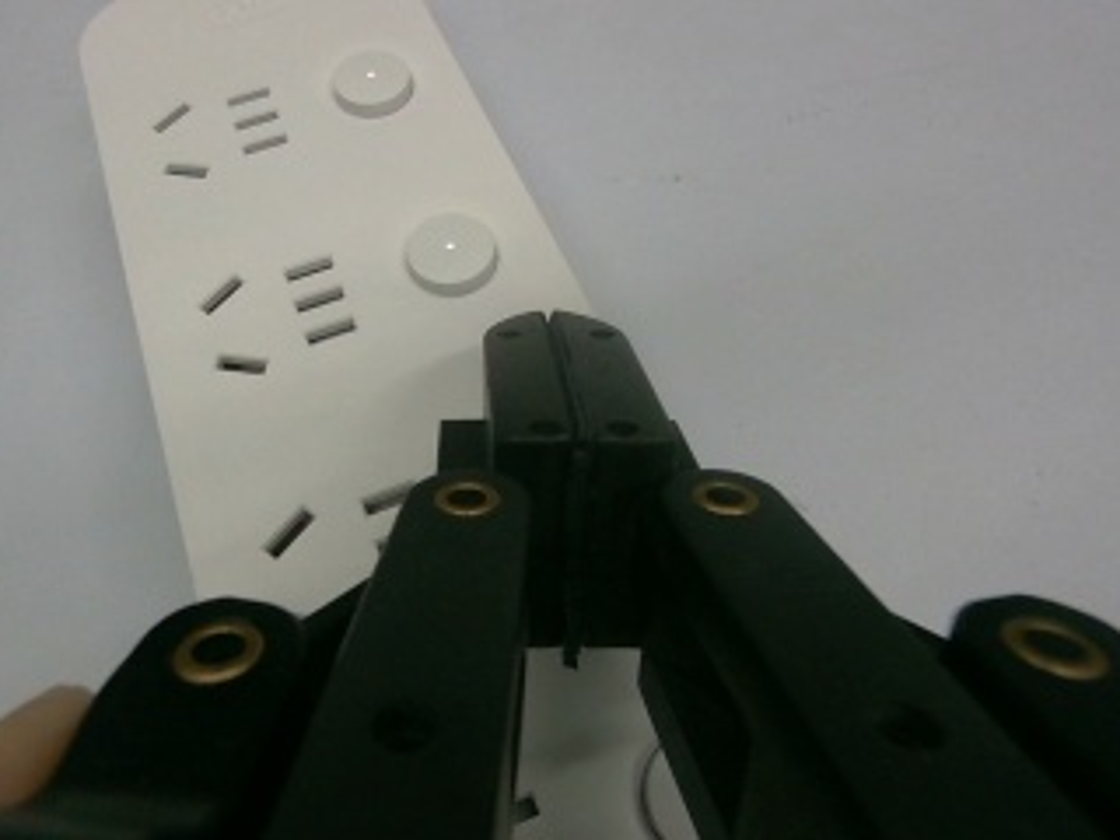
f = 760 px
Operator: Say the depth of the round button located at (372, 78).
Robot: 145 mm
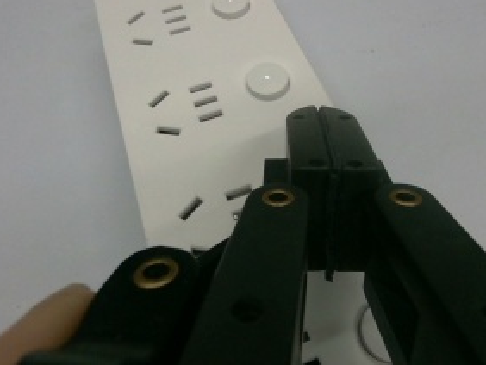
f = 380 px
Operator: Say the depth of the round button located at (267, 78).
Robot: 133 mm
